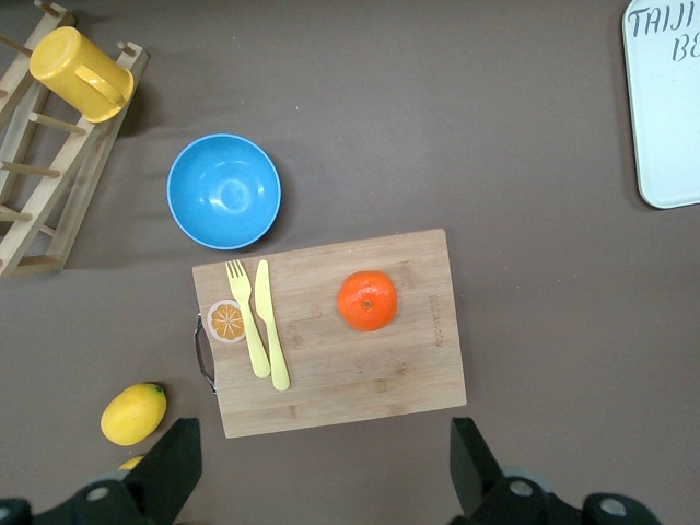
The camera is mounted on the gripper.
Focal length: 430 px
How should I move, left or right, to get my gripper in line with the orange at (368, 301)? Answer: Should be right.
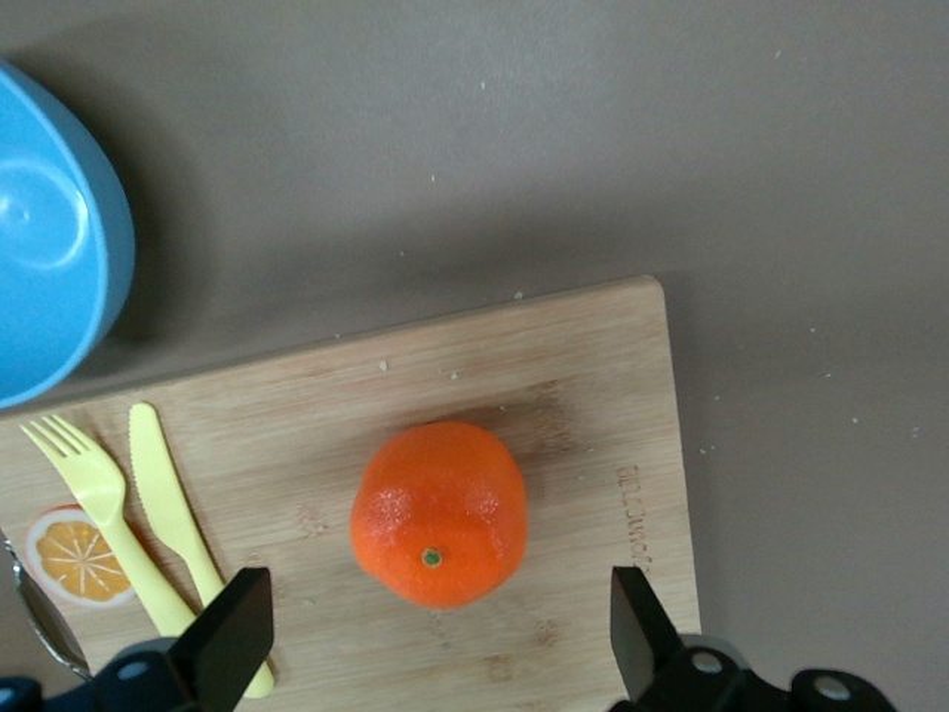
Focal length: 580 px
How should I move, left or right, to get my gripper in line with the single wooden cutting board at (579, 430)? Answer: Should be right.
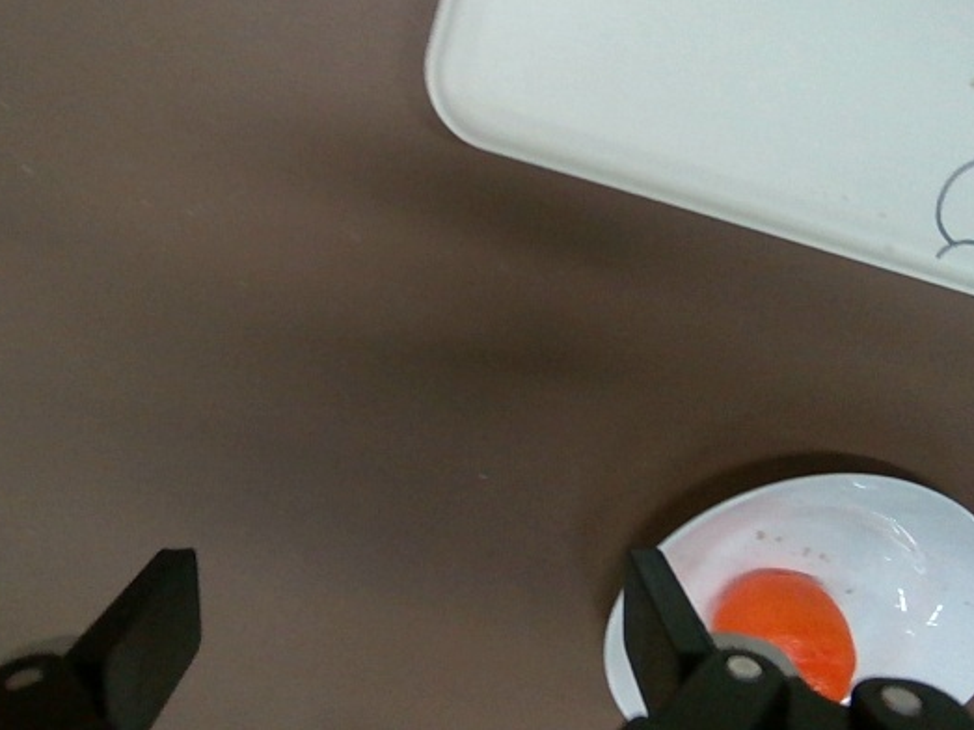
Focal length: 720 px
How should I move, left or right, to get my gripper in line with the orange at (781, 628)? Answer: Should be right.
